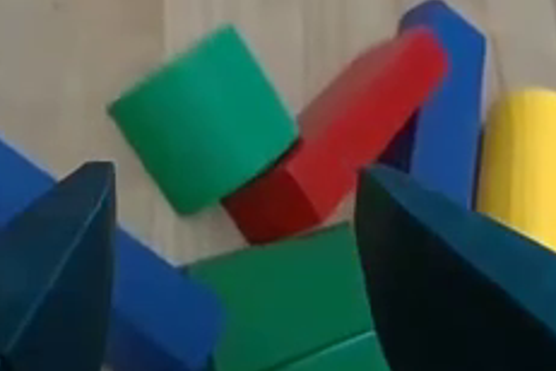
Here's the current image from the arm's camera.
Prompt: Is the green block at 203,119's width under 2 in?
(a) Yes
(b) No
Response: (a)

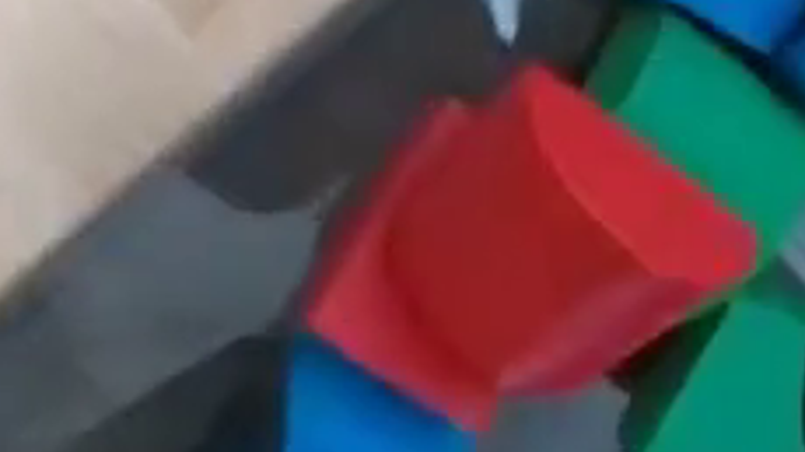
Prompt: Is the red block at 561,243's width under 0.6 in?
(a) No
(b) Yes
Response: (a)

